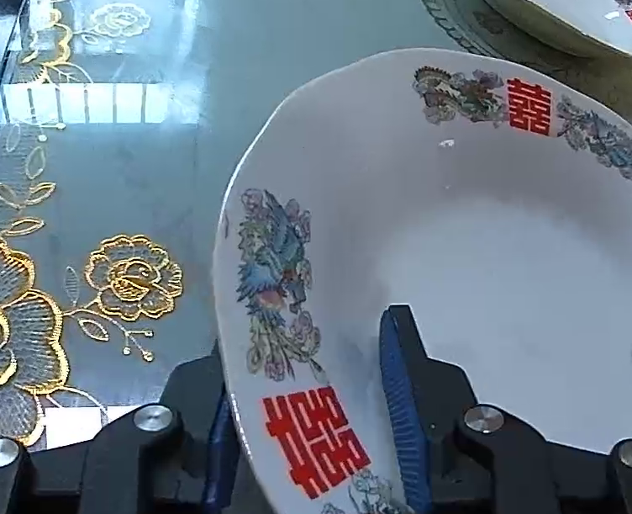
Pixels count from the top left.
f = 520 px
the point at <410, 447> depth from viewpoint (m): 0.085
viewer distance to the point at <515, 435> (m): 0.077
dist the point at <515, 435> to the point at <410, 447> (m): 0.018
